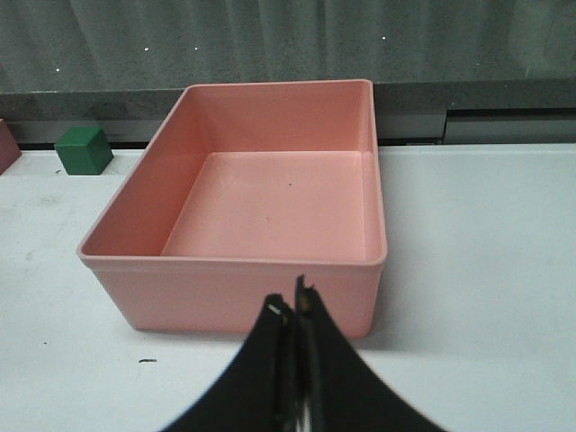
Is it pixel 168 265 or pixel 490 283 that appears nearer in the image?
pixel 168 265

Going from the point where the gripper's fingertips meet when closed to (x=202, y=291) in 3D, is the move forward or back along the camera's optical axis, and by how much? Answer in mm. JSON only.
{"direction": "forward", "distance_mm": 236}

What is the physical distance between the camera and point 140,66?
2.192 ft

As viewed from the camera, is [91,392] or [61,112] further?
[61,112]

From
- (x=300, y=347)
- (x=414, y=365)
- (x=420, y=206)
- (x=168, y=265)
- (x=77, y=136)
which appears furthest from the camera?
(x=77, y=136)

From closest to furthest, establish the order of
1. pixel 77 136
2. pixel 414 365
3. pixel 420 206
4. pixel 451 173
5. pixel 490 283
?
pixel 414 365 < pixel 490 283 < pixel 420 206 < pixel 451 173 < pixel 77 136

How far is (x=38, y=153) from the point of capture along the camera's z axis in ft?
2.231

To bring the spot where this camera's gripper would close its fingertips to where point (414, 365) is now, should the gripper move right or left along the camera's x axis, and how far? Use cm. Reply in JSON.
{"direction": "right", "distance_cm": 10.0}

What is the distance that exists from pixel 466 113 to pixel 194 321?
43.0 cm

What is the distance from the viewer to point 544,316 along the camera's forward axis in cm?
38.3

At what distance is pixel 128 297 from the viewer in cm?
36.8

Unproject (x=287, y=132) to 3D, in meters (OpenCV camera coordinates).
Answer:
(0.003, -0.098, 0.597)

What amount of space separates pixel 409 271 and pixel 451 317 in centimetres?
6.0

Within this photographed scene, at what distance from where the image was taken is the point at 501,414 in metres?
0.322

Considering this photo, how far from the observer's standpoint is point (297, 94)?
56.1 cm

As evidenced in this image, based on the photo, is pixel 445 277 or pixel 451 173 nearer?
pixel 445 277

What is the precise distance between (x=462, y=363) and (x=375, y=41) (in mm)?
488

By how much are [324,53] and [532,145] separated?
31.0cm

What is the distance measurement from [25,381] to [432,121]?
53.4 cm

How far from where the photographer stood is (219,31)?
30.33 inches

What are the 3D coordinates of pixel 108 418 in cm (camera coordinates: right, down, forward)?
(-13.6, 16.4, 34.4)

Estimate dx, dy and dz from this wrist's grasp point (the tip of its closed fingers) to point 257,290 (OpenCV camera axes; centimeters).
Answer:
(-2.4, 3.4, 22.7)

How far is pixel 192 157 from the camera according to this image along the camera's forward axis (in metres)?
0.570

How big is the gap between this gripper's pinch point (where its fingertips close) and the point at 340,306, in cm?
23.7

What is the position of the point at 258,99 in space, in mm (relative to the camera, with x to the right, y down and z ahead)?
(-34, -137, 571)

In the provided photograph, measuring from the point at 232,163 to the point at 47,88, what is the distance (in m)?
0.284

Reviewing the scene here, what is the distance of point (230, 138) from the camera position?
61.3 cm
